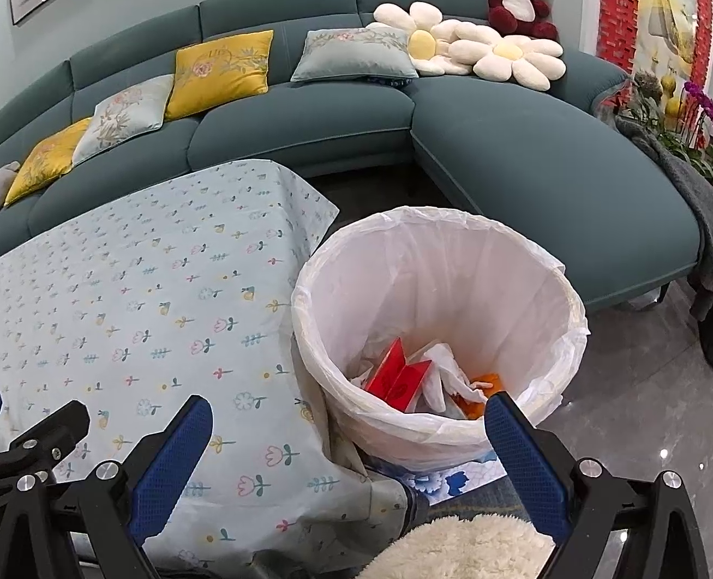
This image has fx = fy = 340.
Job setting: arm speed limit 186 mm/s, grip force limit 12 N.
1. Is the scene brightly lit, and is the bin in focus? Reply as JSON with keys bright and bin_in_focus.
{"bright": true, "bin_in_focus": true}
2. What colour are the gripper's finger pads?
dark blue
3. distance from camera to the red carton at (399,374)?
38.7 cm
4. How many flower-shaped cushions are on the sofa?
There are two flower-shaped cushions.
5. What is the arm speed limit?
186 mm/s
